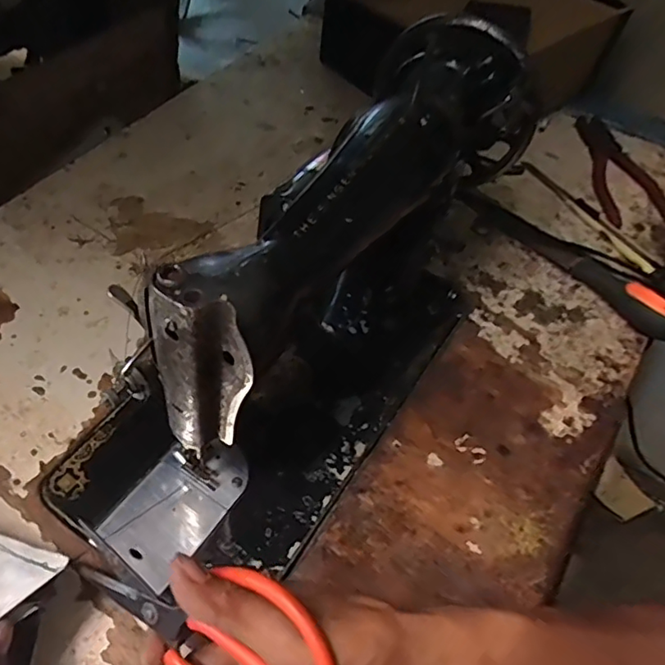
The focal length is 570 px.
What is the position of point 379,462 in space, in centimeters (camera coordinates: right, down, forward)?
(3.4, 10.0, 43.7)

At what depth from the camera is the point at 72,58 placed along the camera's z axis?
0.701 metres

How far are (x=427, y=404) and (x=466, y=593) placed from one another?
149 mm

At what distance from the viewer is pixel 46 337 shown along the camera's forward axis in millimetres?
456

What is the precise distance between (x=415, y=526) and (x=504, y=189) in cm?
41.9

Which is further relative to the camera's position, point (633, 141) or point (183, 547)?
point (633, 141)

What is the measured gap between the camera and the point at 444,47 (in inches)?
17.49

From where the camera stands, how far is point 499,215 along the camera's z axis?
2.045 feet

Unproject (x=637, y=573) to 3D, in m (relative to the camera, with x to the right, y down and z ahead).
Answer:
(0.621, 0.498, 1.221)

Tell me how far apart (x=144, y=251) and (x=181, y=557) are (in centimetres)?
35.1

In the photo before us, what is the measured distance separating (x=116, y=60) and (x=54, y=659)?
2.362 feet

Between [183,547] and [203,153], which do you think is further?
[203,153]

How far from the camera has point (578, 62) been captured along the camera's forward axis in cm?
82.9

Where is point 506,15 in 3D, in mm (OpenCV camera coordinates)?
(204, -376, 732)

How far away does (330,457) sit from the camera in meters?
0.431

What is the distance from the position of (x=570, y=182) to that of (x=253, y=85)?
1.294ft

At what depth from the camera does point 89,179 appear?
1.905 feet

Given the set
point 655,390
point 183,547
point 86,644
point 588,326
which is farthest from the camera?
point 655,390

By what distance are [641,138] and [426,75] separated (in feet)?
1.480

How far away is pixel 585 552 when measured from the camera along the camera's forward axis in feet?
3.895

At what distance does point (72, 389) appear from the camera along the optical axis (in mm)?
430

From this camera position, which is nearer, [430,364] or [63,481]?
[63,481]

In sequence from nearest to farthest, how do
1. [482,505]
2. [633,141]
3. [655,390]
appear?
[482,505], [633,141], [655,390]
